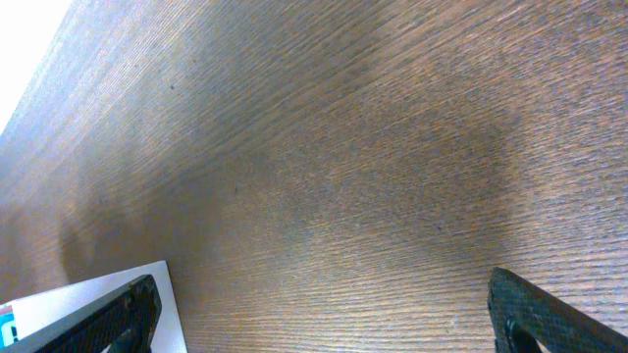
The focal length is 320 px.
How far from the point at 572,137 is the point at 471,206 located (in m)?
0.040

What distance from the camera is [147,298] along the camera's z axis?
0.268 ft

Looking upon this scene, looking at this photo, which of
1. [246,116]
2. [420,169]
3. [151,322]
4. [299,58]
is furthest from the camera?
[246,116]

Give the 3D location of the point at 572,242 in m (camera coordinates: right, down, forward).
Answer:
(0.089, 0.023, 0.107)

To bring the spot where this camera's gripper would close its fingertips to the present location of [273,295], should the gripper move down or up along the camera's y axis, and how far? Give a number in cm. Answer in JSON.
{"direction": "down", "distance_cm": 3.6}

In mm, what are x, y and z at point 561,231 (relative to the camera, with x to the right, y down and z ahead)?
(86, 19, 108)

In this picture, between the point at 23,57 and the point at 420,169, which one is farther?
the point at 23,57

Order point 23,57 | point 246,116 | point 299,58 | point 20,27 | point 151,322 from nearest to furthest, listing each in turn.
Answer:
1. point 151,322
2. point 299,58
3. point 246,116
4. point 20,27
5. point 23,57

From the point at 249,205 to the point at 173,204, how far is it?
0.279ft

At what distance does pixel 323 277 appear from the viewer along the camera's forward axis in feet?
0.547

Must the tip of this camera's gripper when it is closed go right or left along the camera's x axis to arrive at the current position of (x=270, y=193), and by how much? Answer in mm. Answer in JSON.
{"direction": "left", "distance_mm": 24}

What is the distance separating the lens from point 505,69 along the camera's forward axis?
116 mm

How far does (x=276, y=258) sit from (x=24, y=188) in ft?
1.694

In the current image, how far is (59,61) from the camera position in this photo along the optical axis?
1.235 feet

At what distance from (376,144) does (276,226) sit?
0.250ft

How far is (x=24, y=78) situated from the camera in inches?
18.01

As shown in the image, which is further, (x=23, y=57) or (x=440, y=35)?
(x=23, y=57)

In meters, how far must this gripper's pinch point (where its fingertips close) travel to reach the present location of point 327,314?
0.081

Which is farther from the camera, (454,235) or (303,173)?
(303,173)

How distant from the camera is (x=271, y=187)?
18.5 cm

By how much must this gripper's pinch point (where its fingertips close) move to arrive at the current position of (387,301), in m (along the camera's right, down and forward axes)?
(0.035, 0.024, 0.052)

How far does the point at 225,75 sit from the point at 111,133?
0.557 ft

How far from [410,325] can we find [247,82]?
0.157 metres

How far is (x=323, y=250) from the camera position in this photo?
16.6 cm

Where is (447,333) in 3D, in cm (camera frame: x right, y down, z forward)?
(5.7, 6.6, 13.1)

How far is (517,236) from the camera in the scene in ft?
0.380

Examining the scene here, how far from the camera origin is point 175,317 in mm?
248
